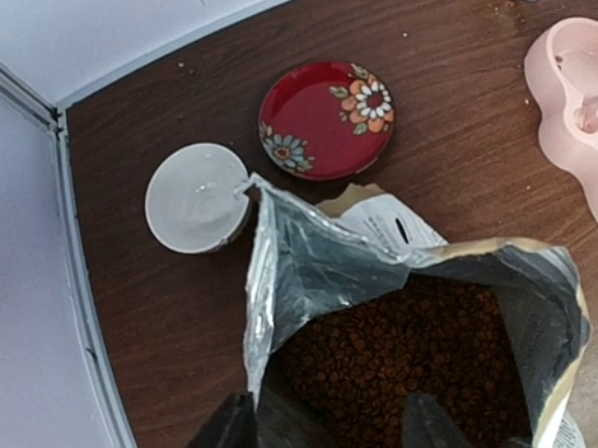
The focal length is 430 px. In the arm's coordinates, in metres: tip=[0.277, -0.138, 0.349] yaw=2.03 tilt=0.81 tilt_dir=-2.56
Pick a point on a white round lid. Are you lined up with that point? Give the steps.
White round lid: pixel (197, 197)
Going straight down, the gripper lands at: (367, 373)
Gap right in the image ≈ -0.189 m
Gap up in the image ≈ 0.180 m
Image right, in the arm's axes = (cos(yaw), sin(yaw)) = (cos(2.03), sin(2.03)) = (-0.443, 0.896)
Image up, in the arm's axes = (-sin(yaw), cos(yaw)) = (-0.896, -0.443)
Move = gap right × image right + gap up × image up = -0.189 × (-0.443, 0.896) + 0.180 × (-0.896, -0.443) = (-0.078, -0.249) m
Target = tip + move = (0.277, -0.138) + (-0.078, -0.249) = (0.199, -0.387) m
Distance to move = √((-0.078)² + (-0.249)²) = 0.261 m
Lined up (within 0.02 m)? 0.261 ≥ 0.02, so no
